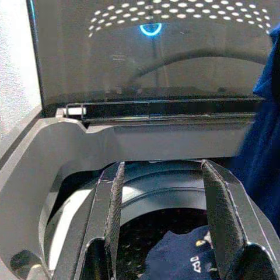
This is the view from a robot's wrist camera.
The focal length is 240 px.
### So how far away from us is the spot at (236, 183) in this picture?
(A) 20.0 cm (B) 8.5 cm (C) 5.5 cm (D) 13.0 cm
(B)

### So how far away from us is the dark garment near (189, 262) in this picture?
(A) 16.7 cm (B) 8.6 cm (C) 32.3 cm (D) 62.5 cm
(C)

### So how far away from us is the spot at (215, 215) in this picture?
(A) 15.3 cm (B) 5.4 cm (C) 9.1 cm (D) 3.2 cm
(C)

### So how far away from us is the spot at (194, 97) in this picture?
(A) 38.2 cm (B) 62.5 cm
(A)

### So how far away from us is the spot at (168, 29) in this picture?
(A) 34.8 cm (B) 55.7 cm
(A)

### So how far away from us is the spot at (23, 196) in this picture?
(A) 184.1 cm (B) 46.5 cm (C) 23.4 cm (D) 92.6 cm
(C)

